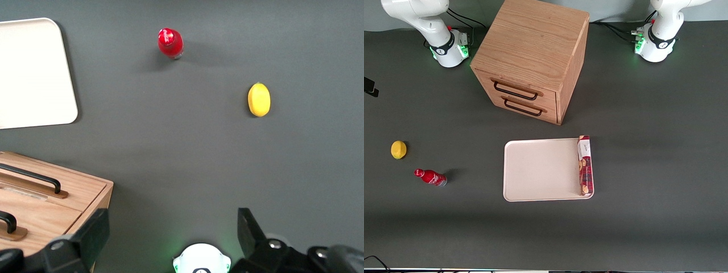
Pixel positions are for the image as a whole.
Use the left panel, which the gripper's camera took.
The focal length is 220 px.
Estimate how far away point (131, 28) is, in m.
0.537
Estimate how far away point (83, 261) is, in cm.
10.7
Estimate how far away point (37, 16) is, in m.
0.535
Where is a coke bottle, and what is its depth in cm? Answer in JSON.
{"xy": [170, 43], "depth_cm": 43.9}
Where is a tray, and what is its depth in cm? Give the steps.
Location: (28, 74)
Opposite edges: (31, 18), (39, 125)
Apparent size = √((39 - 31)² + (125 - 18)²) = 107 px
Physical size ≈ 27.0 cm
Depth = focal length × physical size / apparent size = 220 × 27.0 / 107 = 55.5 cm
